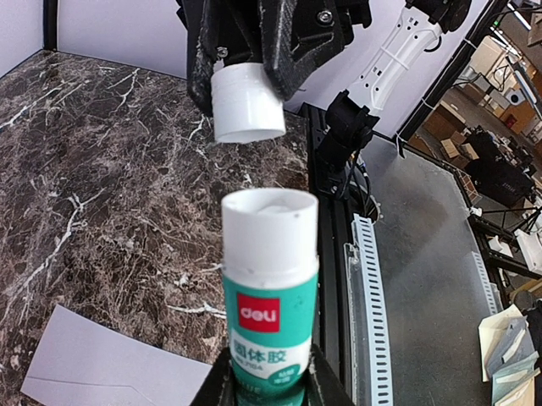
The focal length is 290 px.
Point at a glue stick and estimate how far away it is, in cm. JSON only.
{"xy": [269, 271], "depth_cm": 5.9}
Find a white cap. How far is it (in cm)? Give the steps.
Position in the image: (247, 107)
Opposite edges: (213, 107), (278, 98)
Size in pixels = √((278 − 213)² + (107 − 98)²) = 66 px
Real size ≈ 2.0 cm
Depth = focal length × real size / size in pixels = 290 × 2.0 / 66 = 8.8 cm
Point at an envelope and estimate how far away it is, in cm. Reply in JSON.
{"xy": [85, 364], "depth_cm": 22.7}
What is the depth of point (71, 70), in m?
0.497
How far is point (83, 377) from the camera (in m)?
0.217
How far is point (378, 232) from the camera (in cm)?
49.7
